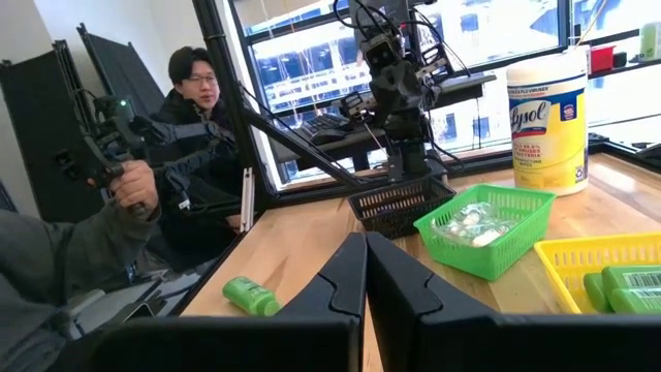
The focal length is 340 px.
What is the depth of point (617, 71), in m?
2.177
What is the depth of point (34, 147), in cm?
226.8
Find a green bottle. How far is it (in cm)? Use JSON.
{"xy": [244, 292], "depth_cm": 43.8}
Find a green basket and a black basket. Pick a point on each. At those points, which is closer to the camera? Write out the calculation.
Green basket: pixel (522, 206), depth ≈ 45.9 cm
Black basket: pixel (407, 194), depth ≈ 62.5 cm
Compare the depths: 45.9 < 62.5
Answer: green basket
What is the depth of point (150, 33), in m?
3.249
